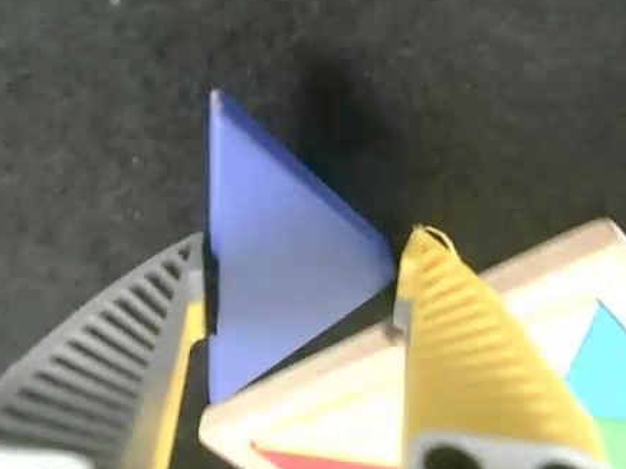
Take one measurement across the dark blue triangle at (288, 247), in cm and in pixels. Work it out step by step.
True size ≈ 3.7 cm
Edge pixels: (206, 247), (389, 247)
Size in the image = 389 - 206 = 183 px
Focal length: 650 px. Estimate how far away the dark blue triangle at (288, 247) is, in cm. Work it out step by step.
Depth = focal length * true size / size in the image = 650 * 3.7 / 183 = 13.1 cm
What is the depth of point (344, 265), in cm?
13.0
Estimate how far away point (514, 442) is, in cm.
7.7
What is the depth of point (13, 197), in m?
0.142
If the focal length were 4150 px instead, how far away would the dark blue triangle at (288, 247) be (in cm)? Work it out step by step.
Depth = focal length * true size / size in the image = 4150 * 3.7 / 183 = 83.9 cm
